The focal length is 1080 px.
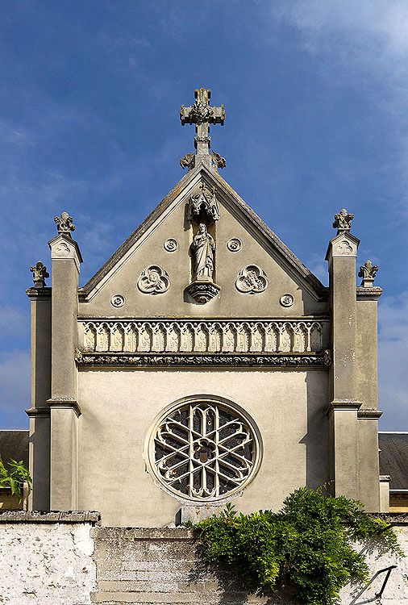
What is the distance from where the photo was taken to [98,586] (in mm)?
15562

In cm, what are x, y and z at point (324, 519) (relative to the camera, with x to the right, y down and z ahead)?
(181, 326, 1625)

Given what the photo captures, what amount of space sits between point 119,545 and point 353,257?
9.95 meters

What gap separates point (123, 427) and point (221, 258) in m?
4.36

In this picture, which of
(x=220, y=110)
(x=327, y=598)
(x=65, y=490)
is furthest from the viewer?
(x=220, y=110)

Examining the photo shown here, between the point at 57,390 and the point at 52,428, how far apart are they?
2.72 ft

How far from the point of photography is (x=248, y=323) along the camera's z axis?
23391 mm

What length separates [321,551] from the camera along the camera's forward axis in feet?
51.3

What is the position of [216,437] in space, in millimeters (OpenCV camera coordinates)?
(265, 2866, 22922)

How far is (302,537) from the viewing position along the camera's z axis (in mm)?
15859

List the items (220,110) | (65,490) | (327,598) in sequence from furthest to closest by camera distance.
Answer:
1. (220,110)
2. (65,490)
3. (327,598)

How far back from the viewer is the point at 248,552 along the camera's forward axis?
15547mm

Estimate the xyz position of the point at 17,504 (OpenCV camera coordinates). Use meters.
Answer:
(-4.68, 5.07, 27.09)

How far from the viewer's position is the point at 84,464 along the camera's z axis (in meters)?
22.5

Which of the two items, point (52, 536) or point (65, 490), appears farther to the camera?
point (65, 490)

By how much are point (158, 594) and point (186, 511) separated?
5.30m

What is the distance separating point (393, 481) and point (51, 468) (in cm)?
1195

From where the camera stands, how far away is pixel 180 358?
22984 mm

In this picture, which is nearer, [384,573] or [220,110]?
[384,573]

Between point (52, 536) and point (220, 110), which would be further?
point (220, 110)

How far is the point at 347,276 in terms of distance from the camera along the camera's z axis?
23.2 m

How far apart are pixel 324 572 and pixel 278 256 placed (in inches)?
389

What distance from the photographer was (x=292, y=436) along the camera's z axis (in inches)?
894
